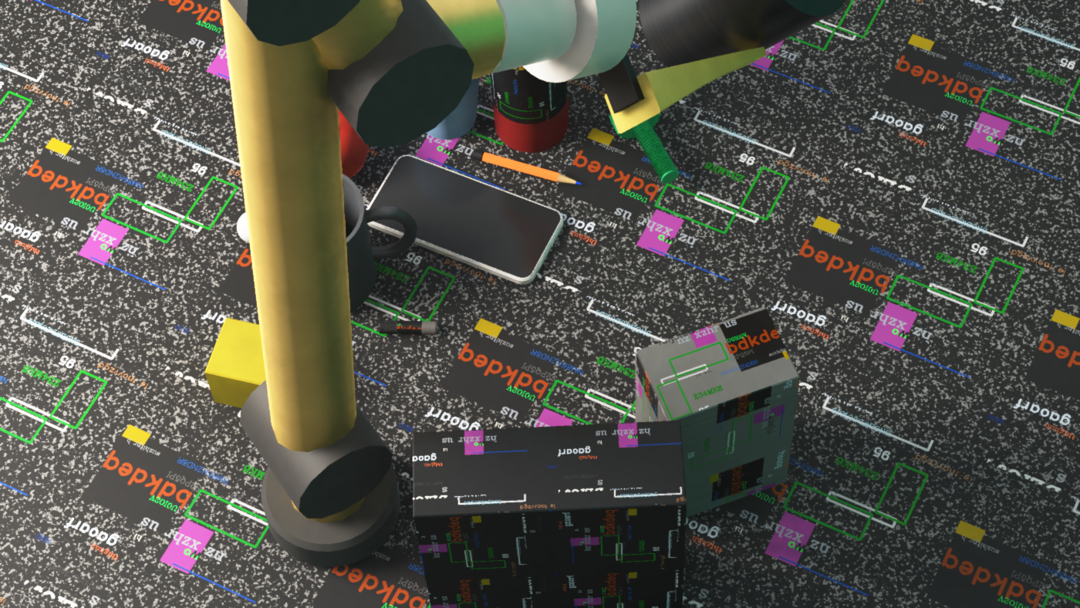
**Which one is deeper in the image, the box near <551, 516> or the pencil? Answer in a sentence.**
That would be the pencil.

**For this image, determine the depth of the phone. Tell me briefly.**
Close to 1.8 metres.

